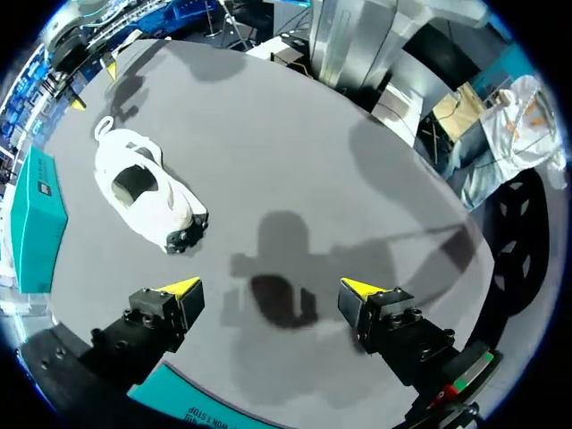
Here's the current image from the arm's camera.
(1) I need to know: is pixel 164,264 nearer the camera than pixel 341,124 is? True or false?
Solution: true
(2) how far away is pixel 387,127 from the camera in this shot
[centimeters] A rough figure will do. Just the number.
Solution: 32
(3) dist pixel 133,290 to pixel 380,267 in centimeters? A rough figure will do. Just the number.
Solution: 41
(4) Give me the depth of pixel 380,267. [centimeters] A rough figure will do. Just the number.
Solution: 26
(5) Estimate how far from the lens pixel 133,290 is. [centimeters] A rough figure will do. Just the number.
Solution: 23
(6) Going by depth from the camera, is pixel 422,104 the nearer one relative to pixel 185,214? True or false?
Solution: false
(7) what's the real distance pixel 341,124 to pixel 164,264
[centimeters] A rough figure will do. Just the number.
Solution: 38
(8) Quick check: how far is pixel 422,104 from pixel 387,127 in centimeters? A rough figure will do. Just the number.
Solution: 73
